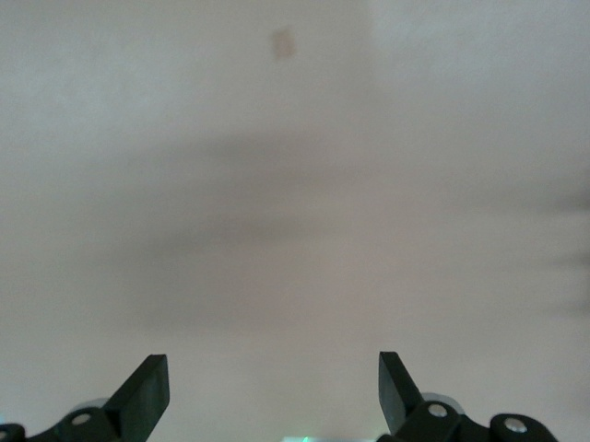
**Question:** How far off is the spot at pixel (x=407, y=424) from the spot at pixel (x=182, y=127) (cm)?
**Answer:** roughly 43.9 centimetres

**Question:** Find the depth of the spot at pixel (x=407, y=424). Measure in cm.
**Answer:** The camera is 9.9 centimetres from the spot at pixel (x=407, y=424).

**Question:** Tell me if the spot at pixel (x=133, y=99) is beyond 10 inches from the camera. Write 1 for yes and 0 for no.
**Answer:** 1

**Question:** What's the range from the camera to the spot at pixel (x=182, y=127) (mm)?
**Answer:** The depth is 457 millimetres.

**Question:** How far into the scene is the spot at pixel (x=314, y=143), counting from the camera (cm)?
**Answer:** Somewhere near 44.4 centimetres.

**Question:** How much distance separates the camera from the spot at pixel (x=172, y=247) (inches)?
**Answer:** That's 20.7 inches.

